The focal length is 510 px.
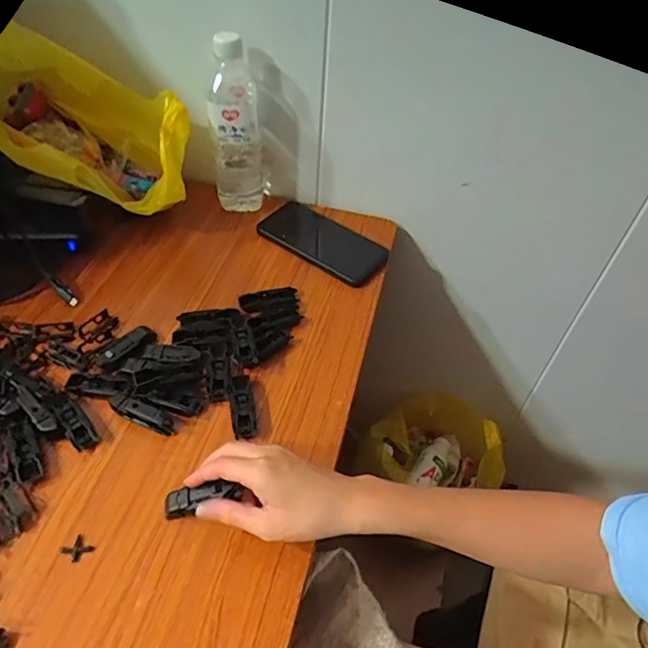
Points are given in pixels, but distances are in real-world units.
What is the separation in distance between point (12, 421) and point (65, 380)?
2.37 inches

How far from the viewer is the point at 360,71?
0.618 m

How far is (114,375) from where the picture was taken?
500mm

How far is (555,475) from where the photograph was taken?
1017 mm

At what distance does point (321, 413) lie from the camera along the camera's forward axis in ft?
1.615

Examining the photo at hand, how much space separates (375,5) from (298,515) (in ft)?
1.581

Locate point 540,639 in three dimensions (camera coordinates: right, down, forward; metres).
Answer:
(0.275, 0.401, 0.646)

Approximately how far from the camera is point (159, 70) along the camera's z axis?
0.642 metres

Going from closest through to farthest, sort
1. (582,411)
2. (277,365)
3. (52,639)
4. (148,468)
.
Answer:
(52,639)
(148,468)
(277,365)
(582,411)

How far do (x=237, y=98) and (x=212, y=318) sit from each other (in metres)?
0.292

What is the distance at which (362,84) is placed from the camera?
2.083 feet

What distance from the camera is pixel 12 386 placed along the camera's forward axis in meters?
0.478

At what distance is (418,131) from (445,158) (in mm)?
55

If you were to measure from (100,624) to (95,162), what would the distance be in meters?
0.545

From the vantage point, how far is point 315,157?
718 millimetres

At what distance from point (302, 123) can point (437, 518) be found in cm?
52.5

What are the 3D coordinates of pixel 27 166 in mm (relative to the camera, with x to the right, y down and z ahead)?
(-335, -178, 573)

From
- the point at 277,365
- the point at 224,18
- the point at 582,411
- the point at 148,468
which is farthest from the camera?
the point at 582,411

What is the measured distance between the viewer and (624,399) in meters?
0.824

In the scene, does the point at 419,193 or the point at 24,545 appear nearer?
the point at 24,545

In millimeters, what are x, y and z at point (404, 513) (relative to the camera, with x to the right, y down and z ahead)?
(58, 138, 369)

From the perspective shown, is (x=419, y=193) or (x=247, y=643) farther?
(x=419, y=193)

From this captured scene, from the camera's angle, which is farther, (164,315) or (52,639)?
(164,315)
